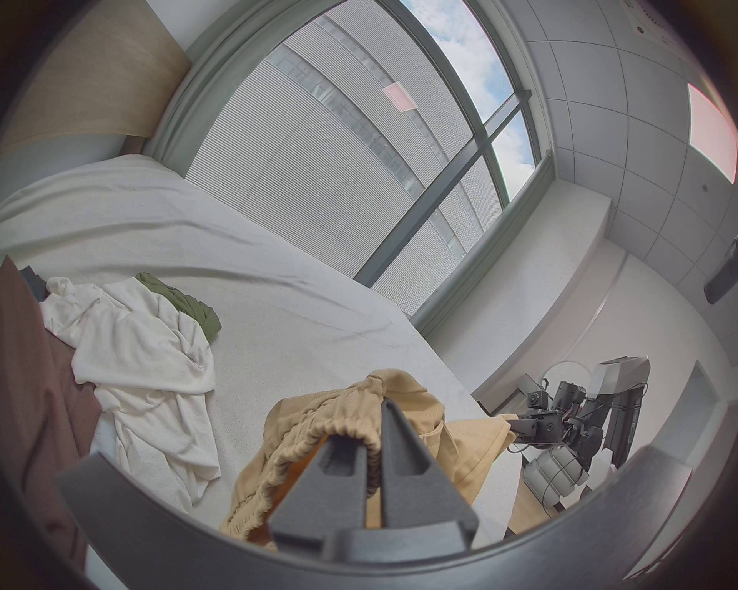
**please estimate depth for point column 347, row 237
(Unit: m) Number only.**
1.35

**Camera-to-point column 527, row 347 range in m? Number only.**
1.99

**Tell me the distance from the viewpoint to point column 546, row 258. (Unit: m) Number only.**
1.62

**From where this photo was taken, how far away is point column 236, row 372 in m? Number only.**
0.27

